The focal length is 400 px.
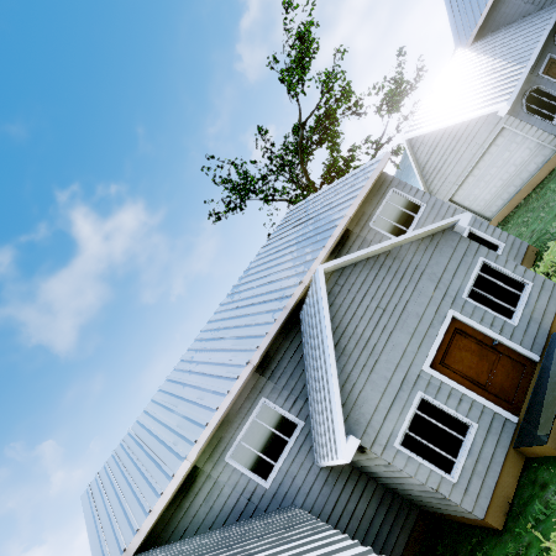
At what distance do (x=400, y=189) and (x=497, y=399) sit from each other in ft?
28.5

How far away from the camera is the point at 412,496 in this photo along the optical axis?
9.21 metres

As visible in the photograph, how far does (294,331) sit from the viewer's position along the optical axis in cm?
1205

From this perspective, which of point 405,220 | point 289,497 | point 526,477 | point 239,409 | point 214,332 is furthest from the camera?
point 214,332

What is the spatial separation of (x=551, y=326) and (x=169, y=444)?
1032 cm

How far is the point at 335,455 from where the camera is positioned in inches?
308

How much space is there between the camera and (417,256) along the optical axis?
397 inches

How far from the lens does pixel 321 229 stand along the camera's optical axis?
563 inches

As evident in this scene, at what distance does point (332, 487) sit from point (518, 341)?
587 centimetres

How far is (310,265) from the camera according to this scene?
12.6 m

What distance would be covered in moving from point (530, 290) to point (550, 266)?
339cm

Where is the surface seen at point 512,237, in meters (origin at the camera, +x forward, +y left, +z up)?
(14.34, -8.24, 1.34)

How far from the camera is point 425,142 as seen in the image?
20640 mm

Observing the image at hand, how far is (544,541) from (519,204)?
17.6m

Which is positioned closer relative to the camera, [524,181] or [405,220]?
[405,220]

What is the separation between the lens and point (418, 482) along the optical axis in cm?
772

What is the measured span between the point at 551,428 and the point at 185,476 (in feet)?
27.2

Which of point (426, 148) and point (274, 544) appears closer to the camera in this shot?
point (274, 544)

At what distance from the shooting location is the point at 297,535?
5689 mm

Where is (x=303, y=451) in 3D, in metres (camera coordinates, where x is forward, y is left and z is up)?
(10.43, -0.70, -4.79)

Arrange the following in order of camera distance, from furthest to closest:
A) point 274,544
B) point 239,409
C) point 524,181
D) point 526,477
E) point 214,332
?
point 524,181 > point 214,332 > point 239,409 > point 526,477 > point 274,544

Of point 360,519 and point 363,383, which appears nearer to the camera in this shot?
point 363,383

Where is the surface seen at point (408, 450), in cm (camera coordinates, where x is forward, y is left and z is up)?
(787, -269, -357)
